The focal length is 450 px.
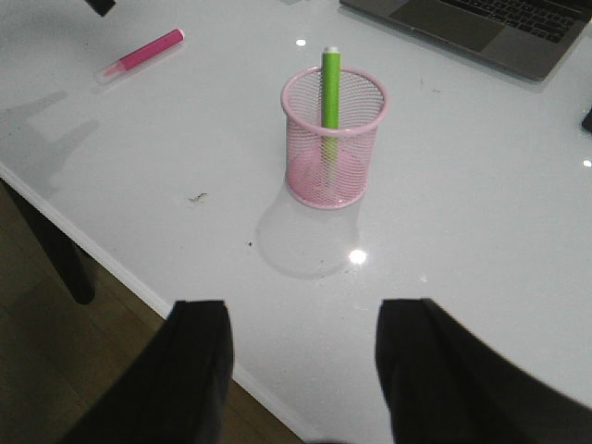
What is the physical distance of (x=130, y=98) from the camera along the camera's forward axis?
53.1 cm

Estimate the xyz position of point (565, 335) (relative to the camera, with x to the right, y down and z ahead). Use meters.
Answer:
(0.212, 0.096, 0.357)

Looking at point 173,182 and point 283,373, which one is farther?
point 173,182

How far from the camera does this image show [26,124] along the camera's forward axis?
50.0 centimetres

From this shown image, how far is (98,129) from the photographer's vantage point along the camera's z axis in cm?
49.7

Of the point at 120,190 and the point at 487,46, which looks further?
the point at 487,46

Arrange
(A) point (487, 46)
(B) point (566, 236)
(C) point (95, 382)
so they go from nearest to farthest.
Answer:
(B) point (566, 236) < (A) point (487, 46) < (C) point (95, 382)

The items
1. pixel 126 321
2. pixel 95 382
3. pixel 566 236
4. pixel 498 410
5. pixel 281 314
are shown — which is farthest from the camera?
pixel 126 321

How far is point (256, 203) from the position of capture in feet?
1.43

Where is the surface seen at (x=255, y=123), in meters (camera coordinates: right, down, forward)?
(-0.042, -0.098, 0.507)

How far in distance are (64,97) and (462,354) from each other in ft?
1.82

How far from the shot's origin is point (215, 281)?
382 mm

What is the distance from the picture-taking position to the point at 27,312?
4.016ft

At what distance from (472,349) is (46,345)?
1305mm

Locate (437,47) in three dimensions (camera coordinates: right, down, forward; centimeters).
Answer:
(19.0, -21.5, 60.2)

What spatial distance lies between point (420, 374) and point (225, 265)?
318 millimetres

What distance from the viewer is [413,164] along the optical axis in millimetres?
470

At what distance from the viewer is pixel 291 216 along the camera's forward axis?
425 millimetres

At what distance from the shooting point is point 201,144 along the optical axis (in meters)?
0.48

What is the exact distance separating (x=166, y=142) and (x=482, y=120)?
349 millimetres

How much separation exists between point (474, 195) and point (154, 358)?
0.41m

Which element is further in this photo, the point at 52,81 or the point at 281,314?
the point at 52,81

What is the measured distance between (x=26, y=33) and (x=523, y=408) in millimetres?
718
